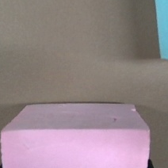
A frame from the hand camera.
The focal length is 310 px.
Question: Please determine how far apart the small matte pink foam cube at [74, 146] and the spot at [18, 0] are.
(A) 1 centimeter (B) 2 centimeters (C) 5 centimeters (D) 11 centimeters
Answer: D

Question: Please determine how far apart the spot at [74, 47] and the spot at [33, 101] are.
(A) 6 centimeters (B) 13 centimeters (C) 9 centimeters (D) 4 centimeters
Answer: D

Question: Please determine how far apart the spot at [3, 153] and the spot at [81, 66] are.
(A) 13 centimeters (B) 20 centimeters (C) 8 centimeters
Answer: C

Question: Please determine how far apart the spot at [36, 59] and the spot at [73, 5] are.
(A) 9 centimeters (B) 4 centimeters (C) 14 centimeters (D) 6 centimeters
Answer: B

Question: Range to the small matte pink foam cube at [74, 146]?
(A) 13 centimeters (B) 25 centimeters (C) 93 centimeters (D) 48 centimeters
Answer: A

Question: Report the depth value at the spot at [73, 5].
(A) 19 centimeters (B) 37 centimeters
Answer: A

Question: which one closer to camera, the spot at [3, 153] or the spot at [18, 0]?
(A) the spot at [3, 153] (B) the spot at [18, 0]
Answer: A

